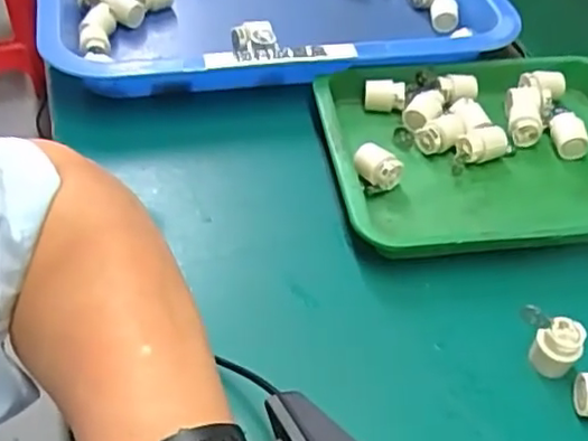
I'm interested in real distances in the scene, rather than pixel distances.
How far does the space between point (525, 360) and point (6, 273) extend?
0.247 metres

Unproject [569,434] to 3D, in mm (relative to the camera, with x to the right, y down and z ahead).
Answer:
(127, 99, 332)

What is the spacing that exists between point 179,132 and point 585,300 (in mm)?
268

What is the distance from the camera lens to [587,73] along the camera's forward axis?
0.504 m

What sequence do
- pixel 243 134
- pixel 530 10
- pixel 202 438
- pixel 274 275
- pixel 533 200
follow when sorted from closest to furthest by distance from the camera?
pixel 202 438
pixel 274 275
pixel 533 200
pixel 243 134
pixel 530 10

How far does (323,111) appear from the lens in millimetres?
452

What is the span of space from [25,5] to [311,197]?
132.6 cm

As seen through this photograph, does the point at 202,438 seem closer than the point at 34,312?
Yes

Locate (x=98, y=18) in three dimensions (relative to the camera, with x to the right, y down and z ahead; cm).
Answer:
(-14.2, -14.7, 50.9)

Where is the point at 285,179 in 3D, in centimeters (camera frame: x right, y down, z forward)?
(-0.6, -2.6, 44.0)

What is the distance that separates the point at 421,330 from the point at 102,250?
168mm

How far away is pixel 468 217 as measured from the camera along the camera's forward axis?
0.417m

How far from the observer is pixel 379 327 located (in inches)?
14.30

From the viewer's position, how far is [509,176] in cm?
44.6

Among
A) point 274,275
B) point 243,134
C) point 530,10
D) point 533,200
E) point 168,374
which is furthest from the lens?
point 530,10

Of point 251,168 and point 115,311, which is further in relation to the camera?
point 251,168

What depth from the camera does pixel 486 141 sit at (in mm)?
446

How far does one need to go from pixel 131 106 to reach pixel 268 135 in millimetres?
97

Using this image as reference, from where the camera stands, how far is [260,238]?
1.302 feet

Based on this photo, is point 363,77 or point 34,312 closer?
point 34,312

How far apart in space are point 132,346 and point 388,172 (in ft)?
0.700

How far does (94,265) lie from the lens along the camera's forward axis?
280mm

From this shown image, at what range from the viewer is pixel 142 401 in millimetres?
237
